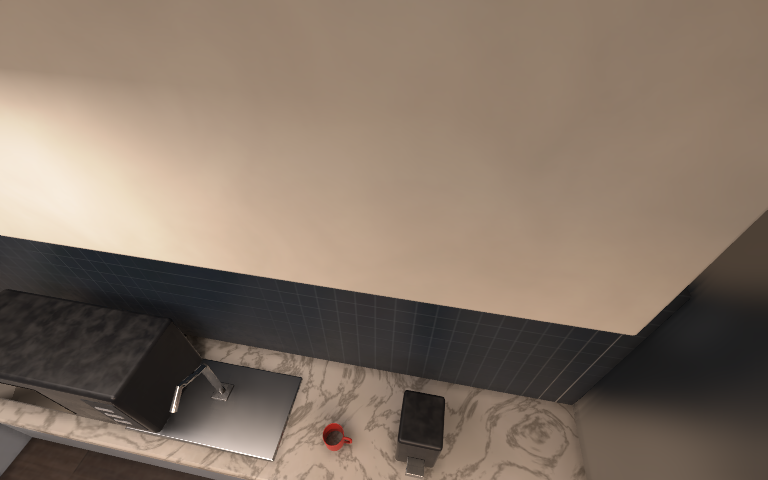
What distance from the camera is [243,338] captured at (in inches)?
70.07

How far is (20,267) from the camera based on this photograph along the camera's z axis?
166.8 cm

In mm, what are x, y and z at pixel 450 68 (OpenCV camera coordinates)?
(100, -258, 519)

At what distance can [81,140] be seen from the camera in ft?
2.470

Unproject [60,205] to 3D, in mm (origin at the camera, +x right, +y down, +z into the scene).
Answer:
(-873, -93, 931)

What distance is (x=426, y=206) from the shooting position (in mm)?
710

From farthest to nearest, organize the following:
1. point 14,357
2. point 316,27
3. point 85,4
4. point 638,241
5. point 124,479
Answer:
point 124,479, point 14,357, point 638,241, point 85,4, point 316,27

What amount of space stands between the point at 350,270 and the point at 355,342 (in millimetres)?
797

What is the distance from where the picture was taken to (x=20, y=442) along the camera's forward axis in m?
2.267

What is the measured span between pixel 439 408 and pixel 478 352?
280 millimetres

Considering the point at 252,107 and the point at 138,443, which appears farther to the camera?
the point at 138,443

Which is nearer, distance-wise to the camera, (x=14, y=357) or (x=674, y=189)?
(x=674, y=189)

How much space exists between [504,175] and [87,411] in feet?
6.161

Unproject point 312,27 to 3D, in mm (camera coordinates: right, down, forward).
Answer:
(-106, -316, 513)

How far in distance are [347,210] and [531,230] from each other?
1.272 ft

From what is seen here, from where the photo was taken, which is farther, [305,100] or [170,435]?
[170,435]

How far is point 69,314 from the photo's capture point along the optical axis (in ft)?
4.898

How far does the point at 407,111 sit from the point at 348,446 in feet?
4.815

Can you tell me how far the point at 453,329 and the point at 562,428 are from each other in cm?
76.4

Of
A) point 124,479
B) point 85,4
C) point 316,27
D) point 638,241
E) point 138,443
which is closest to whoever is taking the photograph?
point 316,27

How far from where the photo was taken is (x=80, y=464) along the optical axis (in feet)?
7.347

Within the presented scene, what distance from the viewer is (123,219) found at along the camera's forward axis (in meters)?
0.924

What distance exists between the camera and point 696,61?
1.505ft
